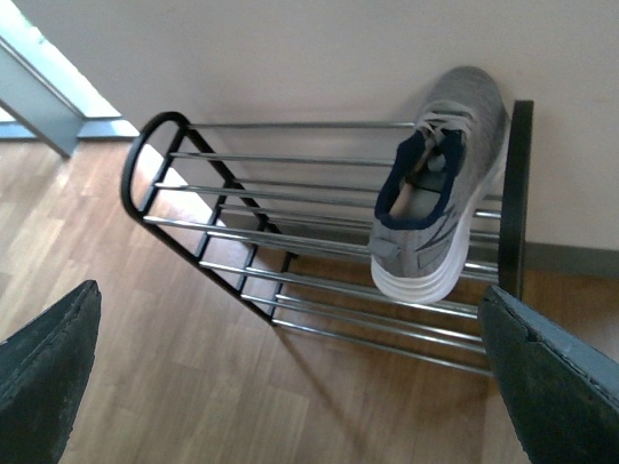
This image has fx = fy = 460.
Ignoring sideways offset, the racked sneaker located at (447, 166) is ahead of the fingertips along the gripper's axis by 26.8 centimeters.
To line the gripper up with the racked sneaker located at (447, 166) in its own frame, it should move 15.5 centimeters right and 10.1 centimeters down.
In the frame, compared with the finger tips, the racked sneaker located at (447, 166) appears higher.
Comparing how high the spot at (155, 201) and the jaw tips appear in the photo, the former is higher.
